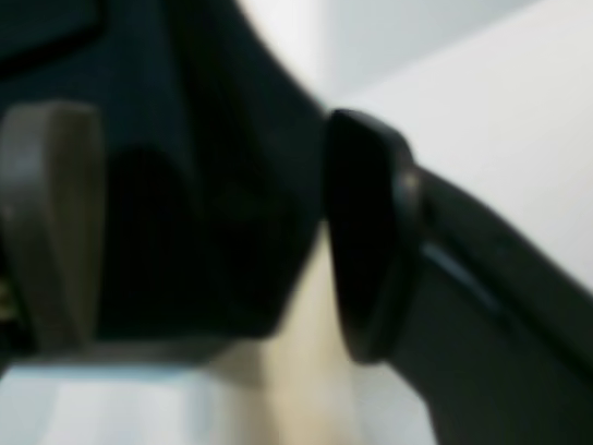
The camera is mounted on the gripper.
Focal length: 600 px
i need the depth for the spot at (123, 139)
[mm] 130
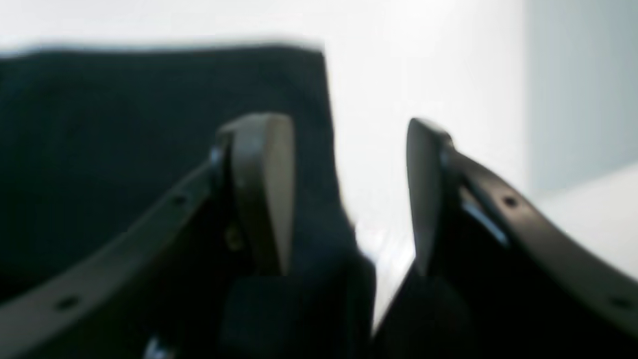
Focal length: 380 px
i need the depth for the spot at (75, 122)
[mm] 217
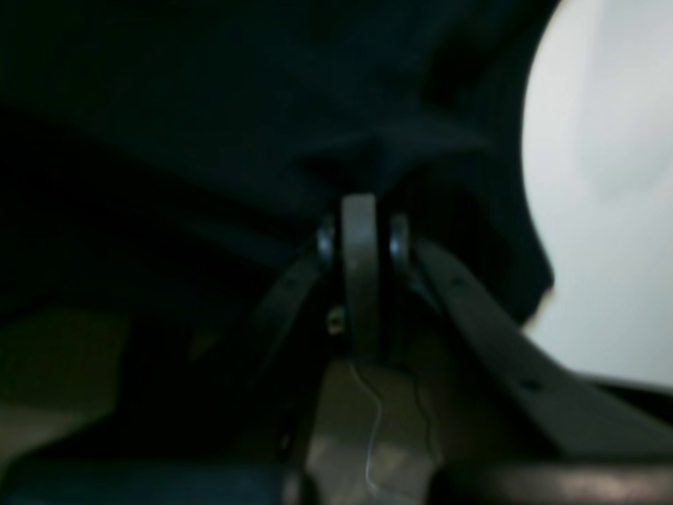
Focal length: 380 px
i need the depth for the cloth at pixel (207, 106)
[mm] 148
